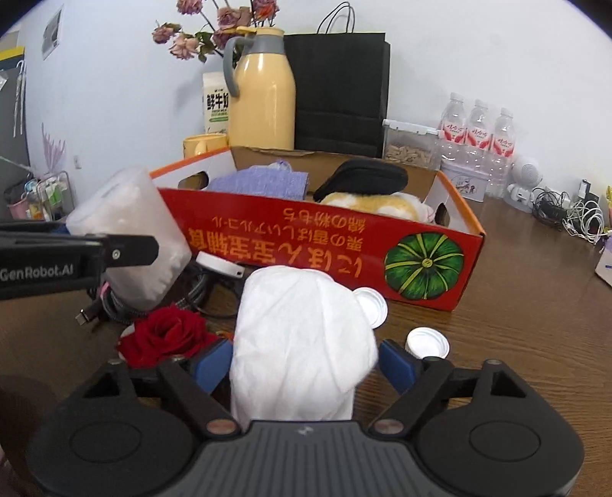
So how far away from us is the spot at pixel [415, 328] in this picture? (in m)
The spot at pixel [415, 328] lies at roughly 0.185 m from the camera.
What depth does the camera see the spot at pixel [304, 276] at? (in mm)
The camera sees the spot at pixel [304, 276] at a depth of 150 mm.
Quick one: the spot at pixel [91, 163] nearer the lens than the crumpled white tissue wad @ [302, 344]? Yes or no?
No.
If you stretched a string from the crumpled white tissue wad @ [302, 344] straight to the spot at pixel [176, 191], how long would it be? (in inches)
The segment joining the crumpled white tissue wad @ [302, 344] and the spot at pixel [176, 191] has a length of 7.1 in.
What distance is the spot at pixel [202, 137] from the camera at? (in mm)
The estimated depth of the spot at pixel [202, 137] from the camera is 531 mm.
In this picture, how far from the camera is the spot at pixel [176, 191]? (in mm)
From the lens, the spot at pixel [176, 191] is about 219 mm away.
